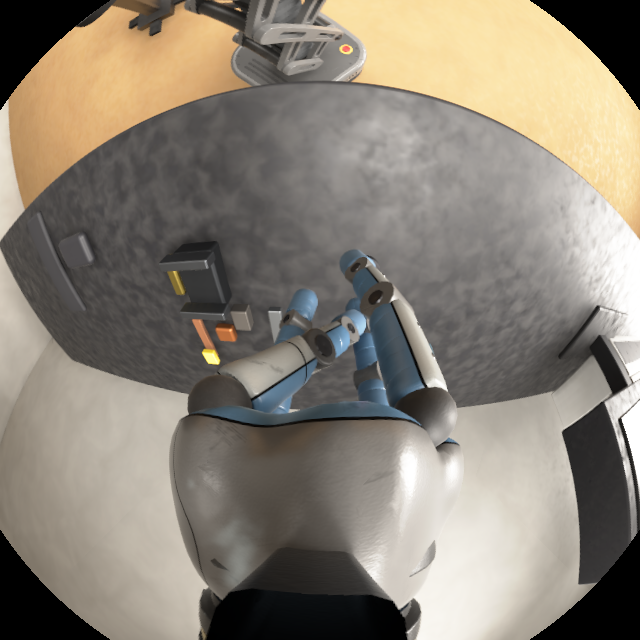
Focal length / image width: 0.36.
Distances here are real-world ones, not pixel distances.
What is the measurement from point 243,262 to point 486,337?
65.7 cm

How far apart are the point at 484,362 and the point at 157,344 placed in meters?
1.104

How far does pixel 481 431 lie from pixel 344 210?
1.547 metres

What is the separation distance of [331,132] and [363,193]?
0.364ft

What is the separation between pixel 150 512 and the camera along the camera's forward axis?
0.707m

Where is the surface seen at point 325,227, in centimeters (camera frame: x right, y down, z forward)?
(0.9, -15.7, 37.1)

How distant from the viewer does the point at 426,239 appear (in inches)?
14.52

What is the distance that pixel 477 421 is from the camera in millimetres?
1164

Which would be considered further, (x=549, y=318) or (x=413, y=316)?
(x=549, y=318)

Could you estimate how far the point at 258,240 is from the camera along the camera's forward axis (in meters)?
0.392

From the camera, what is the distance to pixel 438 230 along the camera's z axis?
0.353 m

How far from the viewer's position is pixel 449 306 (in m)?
0.473

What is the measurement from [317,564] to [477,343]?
71.1 centimetres

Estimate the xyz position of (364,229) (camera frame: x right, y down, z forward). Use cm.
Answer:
(7.6, -15.5, 36.8)

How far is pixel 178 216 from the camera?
13.87 inches

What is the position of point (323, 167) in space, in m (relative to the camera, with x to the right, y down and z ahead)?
(0.005, -0.232, 0.298)

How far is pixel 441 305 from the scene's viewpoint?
1.551 ft

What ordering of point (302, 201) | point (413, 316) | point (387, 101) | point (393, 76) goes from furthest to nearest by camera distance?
point (393, 76) > point (302, 201) > point (387, 101) > point (413, 316)

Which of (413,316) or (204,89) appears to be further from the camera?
(204,89)

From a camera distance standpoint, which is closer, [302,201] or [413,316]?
[413,316]

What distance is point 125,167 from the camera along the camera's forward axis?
10.34 inches

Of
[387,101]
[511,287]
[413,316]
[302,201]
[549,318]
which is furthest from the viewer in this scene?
[549,318]

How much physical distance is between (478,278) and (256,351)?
0.590 m
